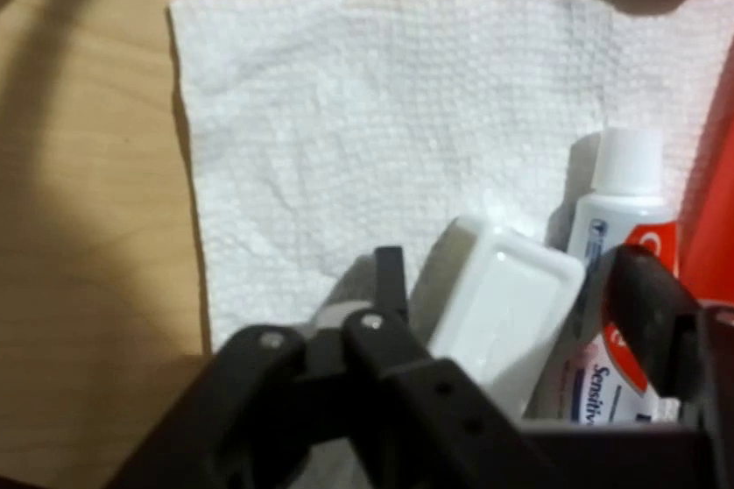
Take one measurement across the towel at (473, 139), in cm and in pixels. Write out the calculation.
Physical size ≈ 14.9 cm
Opposite edges: (192, 174), (731, 108)
Size in pixels = √((731 − 192)² + (174 − 108)²) = 543 px
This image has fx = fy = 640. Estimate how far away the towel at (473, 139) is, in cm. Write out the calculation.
Depth = focal length × physical size ÷ size in pixels = 640 × 14.9 ÷ 543 = 17.6 cm
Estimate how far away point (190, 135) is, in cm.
15.6
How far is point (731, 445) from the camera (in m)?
0.084
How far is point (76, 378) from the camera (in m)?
0.160
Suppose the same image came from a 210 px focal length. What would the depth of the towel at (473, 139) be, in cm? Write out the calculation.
Depth = focal length × physical size ÷ size in pixels = 210 × 14.9 ÷ 543 = 5.8 cm
